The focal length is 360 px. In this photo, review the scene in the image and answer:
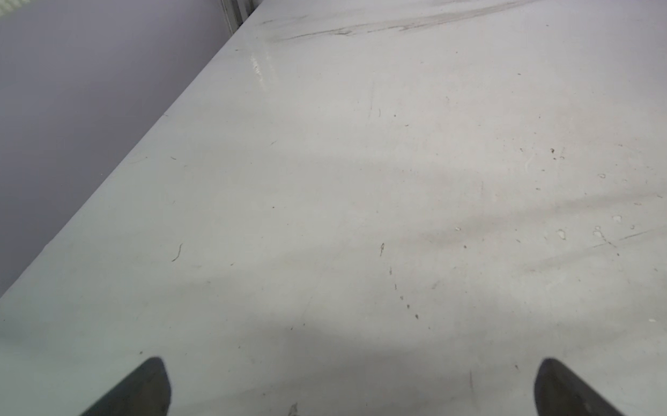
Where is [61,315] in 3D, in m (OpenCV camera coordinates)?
(-0.145, 0.052, 0.208)

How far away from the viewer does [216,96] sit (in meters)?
0.315

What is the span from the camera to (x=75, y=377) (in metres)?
0.186

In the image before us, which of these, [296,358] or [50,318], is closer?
[296,358]

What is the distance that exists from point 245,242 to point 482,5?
12.90 inches

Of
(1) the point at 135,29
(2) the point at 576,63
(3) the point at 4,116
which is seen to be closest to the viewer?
(3) the point at 4,116

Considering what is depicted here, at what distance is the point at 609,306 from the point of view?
6.49 inches

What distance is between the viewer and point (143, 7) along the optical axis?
318 mm

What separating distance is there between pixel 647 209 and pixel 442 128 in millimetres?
126

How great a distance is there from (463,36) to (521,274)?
9.14 inches

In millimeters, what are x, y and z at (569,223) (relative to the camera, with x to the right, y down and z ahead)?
(131, 8, 193)

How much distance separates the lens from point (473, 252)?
192 mm

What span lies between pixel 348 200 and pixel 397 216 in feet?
0.106

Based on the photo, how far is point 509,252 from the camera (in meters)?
0.188

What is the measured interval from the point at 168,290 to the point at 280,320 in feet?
0.219

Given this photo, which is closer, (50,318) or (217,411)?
(217,411)

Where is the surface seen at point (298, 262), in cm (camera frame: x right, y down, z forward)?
(-1.9, 2.7, 20.5)

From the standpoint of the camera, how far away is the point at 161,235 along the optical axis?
0.759 feet

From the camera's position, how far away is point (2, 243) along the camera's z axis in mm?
244

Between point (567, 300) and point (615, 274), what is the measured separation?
0.030m

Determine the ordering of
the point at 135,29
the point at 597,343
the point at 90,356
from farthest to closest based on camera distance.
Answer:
the point at 135,29, the point at 90,356, the point at 597,343

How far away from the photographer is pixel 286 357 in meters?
0.176

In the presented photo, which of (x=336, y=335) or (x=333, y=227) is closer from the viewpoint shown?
(x=336, y=335)
